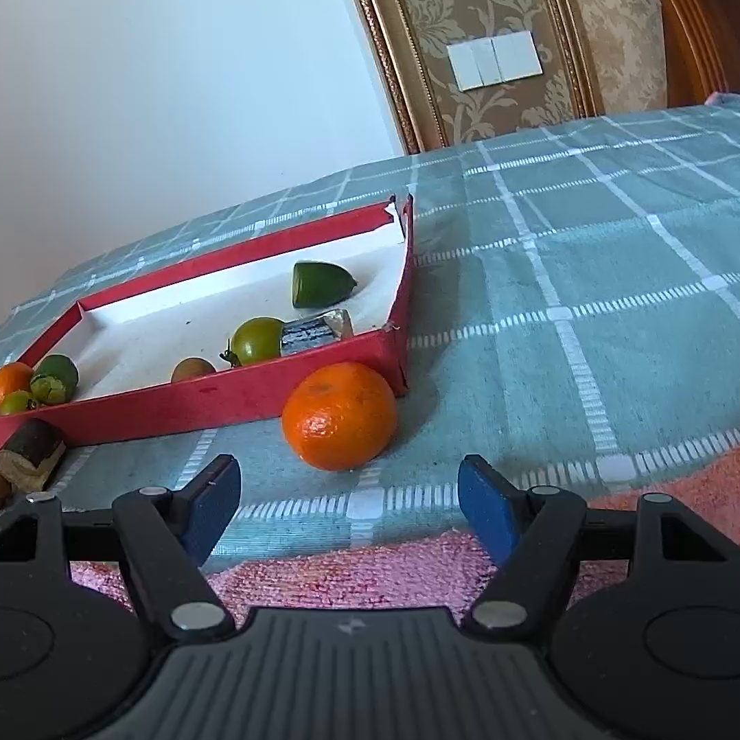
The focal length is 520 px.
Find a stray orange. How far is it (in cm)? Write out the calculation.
Pixel: (341, 412)
Edge pixels: (289, 445), (390, 389)
Size in the image = √((390 - 289)² + (445 - 389)²) = 115 px
True size ≈ 4.4 cm
Distance from the camera = focal length · true size / size in the image = 520 · 4.4 / 115 = 19.9 cm
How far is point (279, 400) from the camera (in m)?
0.24
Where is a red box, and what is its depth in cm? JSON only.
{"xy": [235, 394], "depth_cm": 23.5}
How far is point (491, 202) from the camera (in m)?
0.41
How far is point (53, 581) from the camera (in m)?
0.06
